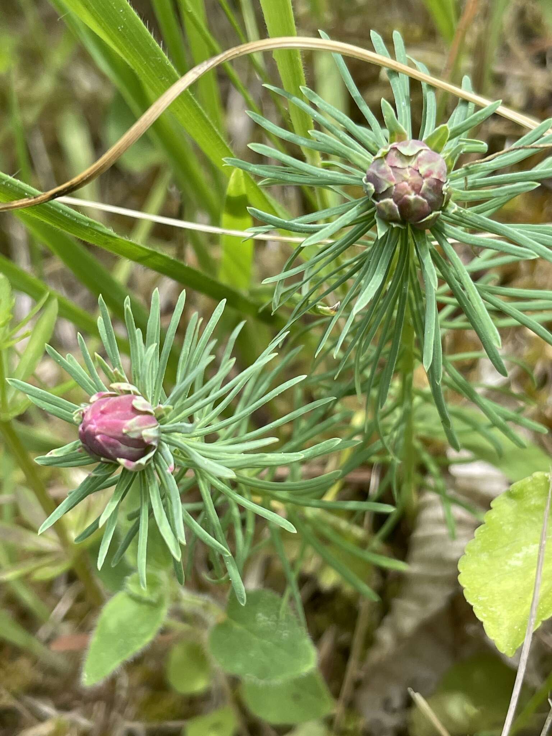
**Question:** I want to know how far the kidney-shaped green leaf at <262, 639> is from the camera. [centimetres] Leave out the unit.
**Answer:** 13.1

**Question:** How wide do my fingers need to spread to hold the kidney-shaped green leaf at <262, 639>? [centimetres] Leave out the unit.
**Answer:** 1.4

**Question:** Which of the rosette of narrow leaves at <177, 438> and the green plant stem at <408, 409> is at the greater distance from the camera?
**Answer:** green plant stem

